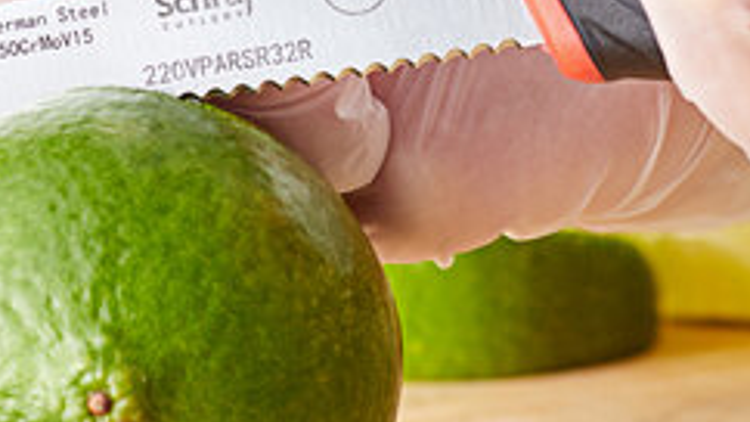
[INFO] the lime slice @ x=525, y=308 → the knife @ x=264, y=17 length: 0.081 m
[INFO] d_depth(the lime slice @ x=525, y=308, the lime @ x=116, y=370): 0.105 m
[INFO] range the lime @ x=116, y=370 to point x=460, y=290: 0.112 m
